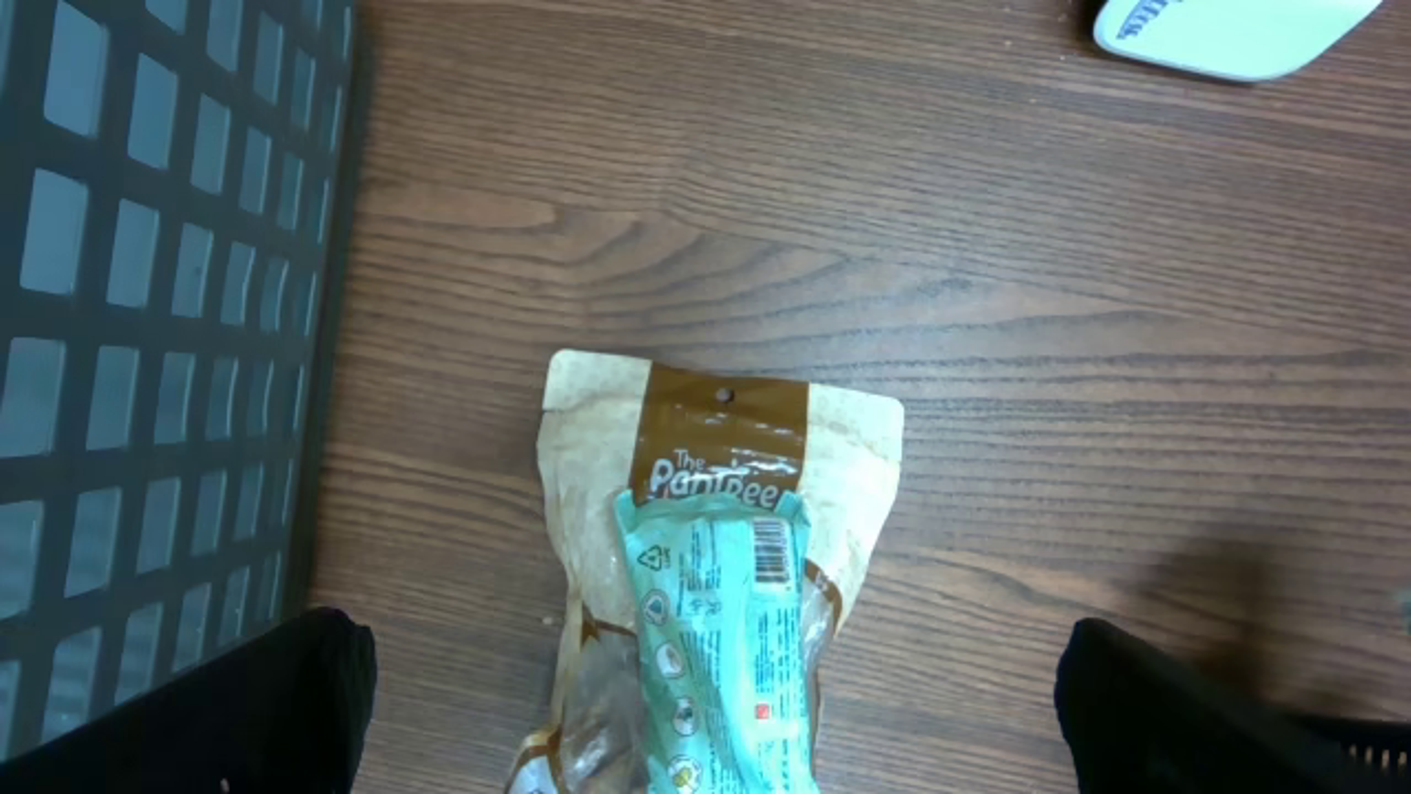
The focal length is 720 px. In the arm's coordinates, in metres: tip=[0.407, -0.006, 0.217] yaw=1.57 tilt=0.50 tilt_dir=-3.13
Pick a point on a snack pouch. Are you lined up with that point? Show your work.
Snack pouch: at (688, 455)
Where the gripper would land: (708, 505)
Gap right in the image: about -0.008 m
Gap up in the image: about 0.018 m
Image right, in the arm's axes = (cos(yaw), sin(yaw)) = (cos(1.57), sin(1.57)) = (0.001, 1.000)
Image up, in the arm's axes = (-sin(yaw), cos(yaw)) = (-1.000, 0.001)
Move = gap right * image right + gap up * image up = -0.008 * (0.001, 1.000) + 0.018 * (-1.000, 0.001) = (-0.018, -0.008) m
New position = tip + move = (0.407, -0.006) + (-0.018, -0.008) = (0.389, -0.014) m
Distance to move = sqrt((-0.018)^2 + (-0.008)^2) = 0.01970 m
Lined up (within 0.02 m)? 0.01970 < 0.02, so yes
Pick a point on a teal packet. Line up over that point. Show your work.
Teal packet: at (713, 548)
Where the gripper would land: (708, 505)
Gap right in the image: about 0.002 m
Gap up in the image: about -0.015 m
Image right, in the arm's axes = (cos(yaw), sin(yaw)) = (cos(1.57), sin(1.57)) = (0.001, 1.000)
Image up, in the arm's axes = (-sin(yaw), cos(yaw)) = (-1.000, 0.001)
Move = gap right * image right + gap up * image up = 0.002 * (0.001, 1.000) + (-0.015) * (-1.000, 0.001) = (0.015, 0.002) m
New position = tip + move = (0.407, -0.006) + (0.015, 0.002) = (0.422, -0.004) m
Distance to move = sqrt(0.015^2 + 0.002^2) = 0.015 m
Lined up before moving (within 0.02 m)? 0.015 < 0.02, so yes
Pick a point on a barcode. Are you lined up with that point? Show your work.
Barcode: at (772, 528)
Where the gripper would land: (708, 505)
Gap right in the image: about 0.025 m
Gap up in the image: about -0.009 m
Image right, in the arm's axes = (cos(yaw), sin(yaw)) = (cos(1.57), sin(1.57)) = (0.001, 1.000)
Image up, in the arm's axes = (-sin(yaw), cos(yaw)) = (-1.000, 0.001)
Move = gap right * image right + gap up * image up = 0.025 * (0.001, 1.000) + (-0.009) * (-1.000, 0.001) = (0.009, 0.025) m
New position = tip + move = (0.407, -0.006) + (0.009, 0.025) = (0.416, 0.019) m
Distance to move = sqrt(0.009^2 + 0.025^2) = 0.027 m
Lined up (within 0.02 m)? 0.027 >= 0.02, so no
